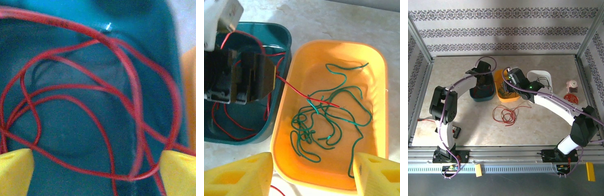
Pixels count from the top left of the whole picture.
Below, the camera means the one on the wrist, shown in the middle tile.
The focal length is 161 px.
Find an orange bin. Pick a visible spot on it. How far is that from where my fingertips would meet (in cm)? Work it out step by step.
Where the fingertips would meet: pixel (313, 160), depth ≈ 9.3 cm
Orange bin: pixel (378, 53), depth ≈ 27.8 cm
Ahead = object depth - fingertip depth = 27.8 - 9.3 = 18.5 cm
Right of the fingertips ≈ 11.4 cm
Down from the fingertips ≈ -11.6 cm
Total distance = √(ahead² + right² + down²) = √(18.5² + 11.4² + (-11.6)²) = 24.6 cm
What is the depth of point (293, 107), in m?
0.297
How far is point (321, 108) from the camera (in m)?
0.310
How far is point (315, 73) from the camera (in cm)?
34.1
